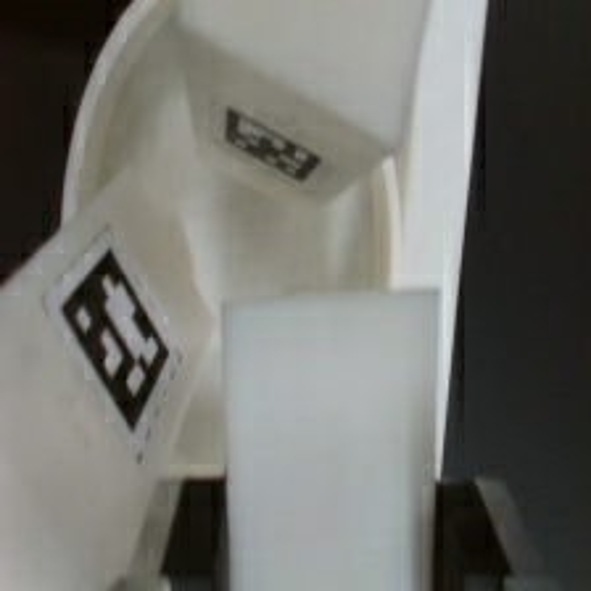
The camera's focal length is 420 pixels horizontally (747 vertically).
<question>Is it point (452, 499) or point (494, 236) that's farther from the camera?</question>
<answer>Comparing how far point (452, 499) and point (494, 236) are from the camera, the farther is point (494, 236).</answer>
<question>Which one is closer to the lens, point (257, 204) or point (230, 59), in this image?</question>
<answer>Looking at point (257, 204) and point (230, 59), what sits nearer the lens is point (230, 59).</answer>
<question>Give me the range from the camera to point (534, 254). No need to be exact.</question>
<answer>The photo places point (534, 254) at a depth of 18 cm.</answer>
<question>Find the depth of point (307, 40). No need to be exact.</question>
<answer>The depth of point (307, 40) is 6 cm.</answer>
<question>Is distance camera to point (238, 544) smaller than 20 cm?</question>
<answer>yep</answer>
